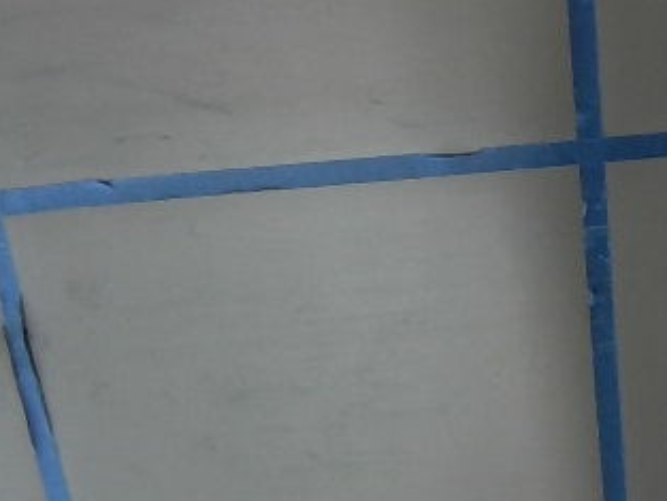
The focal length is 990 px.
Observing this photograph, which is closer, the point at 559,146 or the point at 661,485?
the point at 559,146

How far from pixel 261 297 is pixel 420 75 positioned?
4.40 inches

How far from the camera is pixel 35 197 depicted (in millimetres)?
409

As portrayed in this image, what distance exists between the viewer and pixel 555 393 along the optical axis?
39.8 cm

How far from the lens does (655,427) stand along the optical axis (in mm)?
396

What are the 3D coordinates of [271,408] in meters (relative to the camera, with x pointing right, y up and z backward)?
(-0.025, -0.065, -0.423)

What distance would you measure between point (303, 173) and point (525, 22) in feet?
0.337

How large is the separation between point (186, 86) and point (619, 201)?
17.0 centimetres

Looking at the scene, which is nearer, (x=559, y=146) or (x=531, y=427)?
(x=559, y=146)

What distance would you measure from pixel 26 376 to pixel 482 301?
0.635 ft

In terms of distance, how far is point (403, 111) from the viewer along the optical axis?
0.370m

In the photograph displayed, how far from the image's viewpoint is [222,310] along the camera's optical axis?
1.350 ft

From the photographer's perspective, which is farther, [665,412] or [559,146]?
[665,412]

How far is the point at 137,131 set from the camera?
391 millimetres

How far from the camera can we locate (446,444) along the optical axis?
1.362ft

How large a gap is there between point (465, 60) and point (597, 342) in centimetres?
12.5

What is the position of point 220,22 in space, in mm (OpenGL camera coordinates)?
(-41, 84, -371)

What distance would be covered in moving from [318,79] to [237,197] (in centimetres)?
5.8

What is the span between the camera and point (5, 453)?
1.486 ft

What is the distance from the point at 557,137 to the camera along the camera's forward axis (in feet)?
1.190

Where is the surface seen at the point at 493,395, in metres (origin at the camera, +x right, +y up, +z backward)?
(0.065, -0.060, -0.404)
